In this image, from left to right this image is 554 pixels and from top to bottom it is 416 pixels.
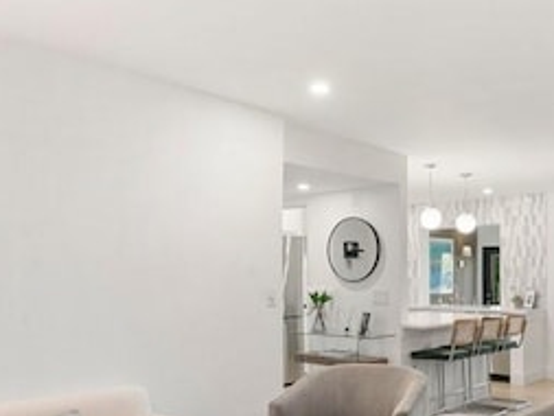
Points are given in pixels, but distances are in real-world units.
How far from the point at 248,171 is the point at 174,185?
60cm

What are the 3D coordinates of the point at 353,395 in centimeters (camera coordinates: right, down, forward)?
(46, 112, 384)

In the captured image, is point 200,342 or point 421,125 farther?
point 421,125

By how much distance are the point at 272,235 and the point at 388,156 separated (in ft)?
5.92

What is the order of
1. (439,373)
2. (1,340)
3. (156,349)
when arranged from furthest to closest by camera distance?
(439,373) → (156,349) → (1,340)

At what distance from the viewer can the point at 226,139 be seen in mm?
4369

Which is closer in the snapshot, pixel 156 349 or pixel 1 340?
pixel 1 340

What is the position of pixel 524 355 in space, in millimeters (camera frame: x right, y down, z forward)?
(3050, 1819, 7732)

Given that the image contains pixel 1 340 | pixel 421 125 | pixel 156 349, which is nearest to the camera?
pixel 1 340

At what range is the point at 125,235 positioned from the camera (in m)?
3.83

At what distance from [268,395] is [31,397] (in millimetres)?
1628

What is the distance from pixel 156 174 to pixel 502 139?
2.82 metres

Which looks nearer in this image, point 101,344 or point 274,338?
point 101,344

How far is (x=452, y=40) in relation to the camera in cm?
319

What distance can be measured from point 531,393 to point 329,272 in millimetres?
2779

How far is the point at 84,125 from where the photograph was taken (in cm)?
370

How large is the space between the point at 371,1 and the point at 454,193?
20.3ft

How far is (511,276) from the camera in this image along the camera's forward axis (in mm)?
8550

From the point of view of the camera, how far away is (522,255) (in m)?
8.46

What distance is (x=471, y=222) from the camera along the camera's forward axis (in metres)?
7.34

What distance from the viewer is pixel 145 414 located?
3.57 metres

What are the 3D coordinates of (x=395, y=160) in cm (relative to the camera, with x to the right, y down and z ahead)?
(110, -41, 602)

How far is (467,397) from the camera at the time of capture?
21.9ft
